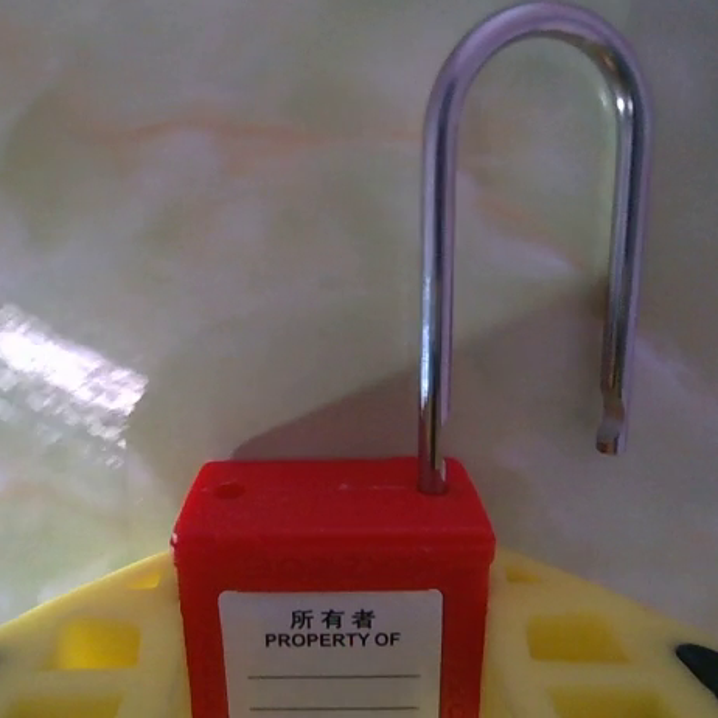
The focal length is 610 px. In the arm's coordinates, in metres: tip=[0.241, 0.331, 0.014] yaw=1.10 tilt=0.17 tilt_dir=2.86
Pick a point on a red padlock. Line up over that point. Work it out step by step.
Red padlock: pixel (333, 569)
Going straight down, the gripper lands at: (333, 574)
Offset right in the image ≈ 0.001 m
Offset up in the image ≈ 0.016 m
Image right, in the arm's axes = (cos(yaw), sin(yaw)) = (cos(1.10), sin(1.10)) = (0.454, 0.891)
Image up, in the arm's axes = (-sin(yaw), cos(yaw)) = (-0.891, 0.454)
Move = offset right × image right + offset up × image up = 0.001 × (0.454, 0.891) + 0.016 × (-0.891, 0.454) = (-0.014, 0.008) m
Goal = tip + move = (0.241, 0.331) + (-0.014, 0.008) = (0.227, 0.339) m
Length of the move = √((-0.014)² + 0.008²) = 0.016 m
Lined up to begin with (within 0.02 m)? 0.016 < 0.02, so yes
